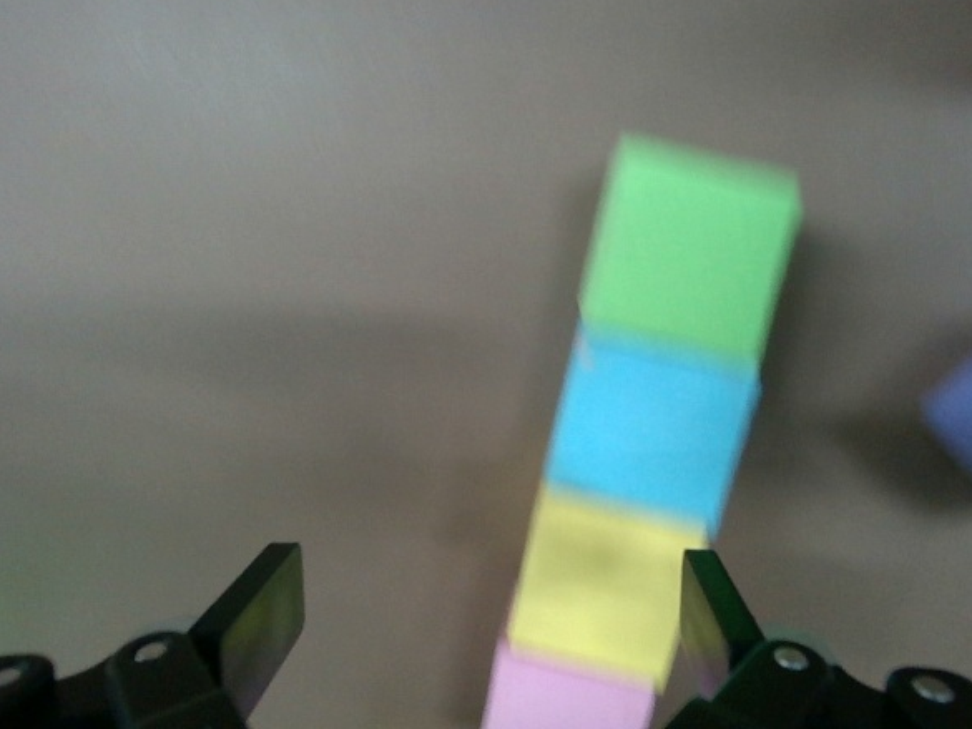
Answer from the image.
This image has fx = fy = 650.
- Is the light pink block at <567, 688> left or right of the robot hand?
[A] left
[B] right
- B
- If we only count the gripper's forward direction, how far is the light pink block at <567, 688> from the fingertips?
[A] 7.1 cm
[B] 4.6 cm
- A
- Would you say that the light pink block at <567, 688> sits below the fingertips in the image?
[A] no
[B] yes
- B
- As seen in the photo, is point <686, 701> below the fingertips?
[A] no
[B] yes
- B
